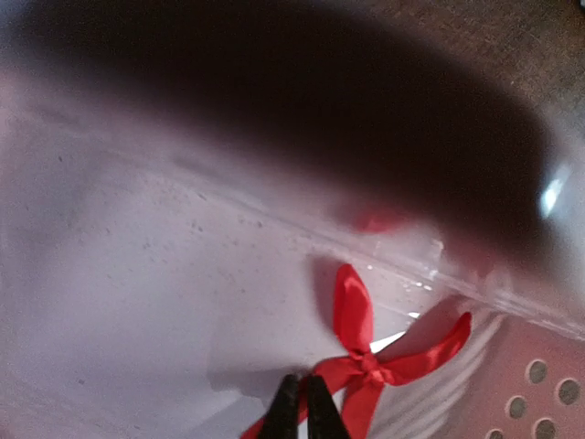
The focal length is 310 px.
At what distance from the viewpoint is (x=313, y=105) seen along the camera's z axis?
0.09 metres

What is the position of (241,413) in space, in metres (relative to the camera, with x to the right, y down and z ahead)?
(-0.020, 0.065, 0.093)

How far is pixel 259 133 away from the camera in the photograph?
3.49 inches

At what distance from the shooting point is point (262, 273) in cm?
8.9

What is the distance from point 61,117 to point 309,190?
0.09m

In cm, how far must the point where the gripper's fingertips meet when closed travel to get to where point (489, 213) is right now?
8.7

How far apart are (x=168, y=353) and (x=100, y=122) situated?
81mm

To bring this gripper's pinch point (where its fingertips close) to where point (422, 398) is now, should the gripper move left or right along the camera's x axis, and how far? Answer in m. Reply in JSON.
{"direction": "right", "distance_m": 0.045}

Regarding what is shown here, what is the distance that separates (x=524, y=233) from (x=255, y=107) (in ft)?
0.35

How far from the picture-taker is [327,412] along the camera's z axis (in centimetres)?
6.9

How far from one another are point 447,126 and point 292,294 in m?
0.07

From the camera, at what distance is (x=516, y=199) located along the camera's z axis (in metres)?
0.09

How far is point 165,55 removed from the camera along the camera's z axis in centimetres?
8.5

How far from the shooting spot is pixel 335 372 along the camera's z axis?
0.300 ft

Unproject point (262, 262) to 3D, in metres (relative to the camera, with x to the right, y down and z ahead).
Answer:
(-0.011, 0.010, 0.089)

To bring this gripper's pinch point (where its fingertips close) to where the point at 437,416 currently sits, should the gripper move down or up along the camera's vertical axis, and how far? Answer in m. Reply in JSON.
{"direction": "down", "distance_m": 0.021}

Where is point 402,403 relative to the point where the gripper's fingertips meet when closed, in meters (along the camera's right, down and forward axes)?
(0.036, 0.011, 0.003)

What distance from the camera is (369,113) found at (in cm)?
9.0

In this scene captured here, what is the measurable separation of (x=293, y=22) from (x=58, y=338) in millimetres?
143

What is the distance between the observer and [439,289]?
92 millimetres

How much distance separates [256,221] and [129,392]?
81 mm

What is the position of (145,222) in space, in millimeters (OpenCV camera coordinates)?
(-47, -2, 87)
